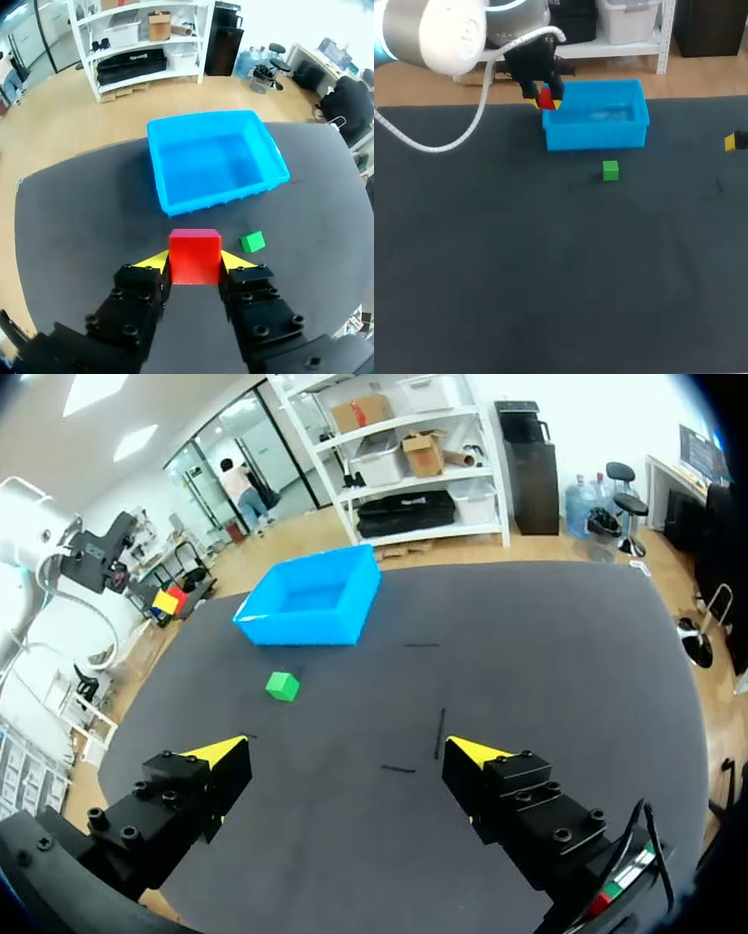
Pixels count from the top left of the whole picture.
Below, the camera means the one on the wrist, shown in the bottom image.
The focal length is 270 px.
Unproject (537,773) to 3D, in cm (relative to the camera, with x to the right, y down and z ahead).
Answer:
(5.2, 3.8, 6.8)

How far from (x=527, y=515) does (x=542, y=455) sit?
46.7cm

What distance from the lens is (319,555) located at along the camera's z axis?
0.46m

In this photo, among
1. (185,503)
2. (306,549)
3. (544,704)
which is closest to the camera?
(544,704)

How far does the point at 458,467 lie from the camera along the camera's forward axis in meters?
1.31

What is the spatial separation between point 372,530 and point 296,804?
6.177ft

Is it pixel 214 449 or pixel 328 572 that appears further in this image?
pixel 214 449

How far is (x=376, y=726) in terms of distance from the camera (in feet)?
0.98

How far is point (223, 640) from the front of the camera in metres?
0.54

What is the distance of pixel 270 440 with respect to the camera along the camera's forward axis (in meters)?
2.61

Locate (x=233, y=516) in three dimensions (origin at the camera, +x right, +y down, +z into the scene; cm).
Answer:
(-232.5, -232.8, 364.5)

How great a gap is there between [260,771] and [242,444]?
427.0cm

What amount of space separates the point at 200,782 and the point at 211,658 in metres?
0.54

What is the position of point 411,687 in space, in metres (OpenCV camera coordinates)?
(0.044, 0.040, 0.316)

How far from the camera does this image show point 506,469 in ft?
4.66

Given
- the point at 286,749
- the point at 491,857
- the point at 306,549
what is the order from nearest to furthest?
1. the point at 491,857
2. the point at 286,749
3. the point at 306,549

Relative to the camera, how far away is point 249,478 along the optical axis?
3062 millimetres

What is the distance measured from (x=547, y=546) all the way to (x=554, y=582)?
60.15 inches

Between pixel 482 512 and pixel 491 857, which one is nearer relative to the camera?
pixel 491 857

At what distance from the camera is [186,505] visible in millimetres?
3437

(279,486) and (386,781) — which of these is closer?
(386,781)

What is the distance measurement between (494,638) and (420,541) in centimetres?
169.8

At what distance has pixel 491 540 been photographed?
1.65m
